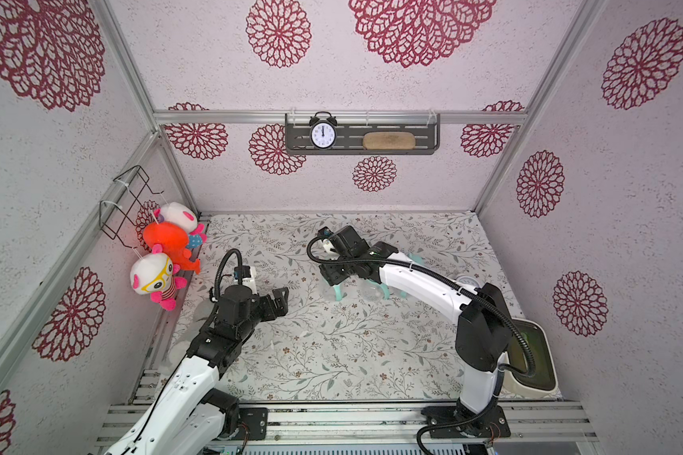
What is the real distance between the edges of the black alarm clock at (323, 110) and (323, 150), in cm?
12.6
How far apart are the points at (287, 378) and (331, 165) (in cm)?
73.6
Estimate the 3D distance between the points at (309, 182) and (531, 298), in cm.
86.9
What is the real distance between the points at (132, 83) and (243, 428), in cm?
98.1
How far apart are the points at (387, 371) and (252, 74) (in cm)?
93.8
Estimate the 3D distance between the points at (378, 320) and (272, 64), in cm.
82.1
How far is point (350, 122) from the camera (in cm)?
94.3
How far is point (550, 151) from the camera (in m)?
0.89
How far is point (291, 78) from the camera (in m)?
0.87
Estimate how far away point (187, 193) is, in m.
1.17
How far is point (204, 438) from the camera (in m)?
0.59
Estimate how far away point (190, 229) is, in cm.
100.1
